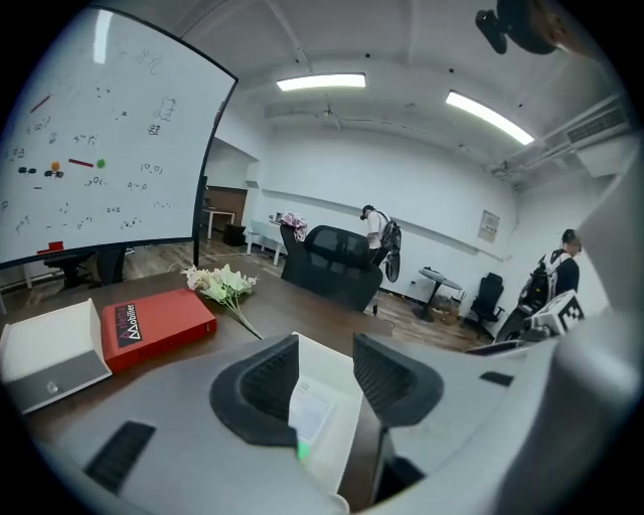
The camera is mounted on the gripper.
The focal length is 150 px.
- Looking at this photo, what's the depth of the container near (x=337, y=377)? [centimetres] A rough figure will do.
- Somewhere near 26 centimetres.
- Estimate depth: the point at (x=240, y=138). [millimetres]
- It's about 2373 millimetres away.
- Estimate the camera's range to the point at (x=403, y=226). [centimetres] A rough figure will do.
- Roughly 261 centimetres.
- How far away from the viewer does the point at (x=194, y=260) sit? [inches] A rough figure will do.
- That's 27 inches.
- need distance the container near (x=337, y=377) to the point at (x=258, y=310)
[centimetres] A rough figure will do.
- They're about 29 centimetres apart.
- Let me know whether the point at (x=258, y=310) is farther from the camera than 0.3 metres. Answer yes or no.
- yes
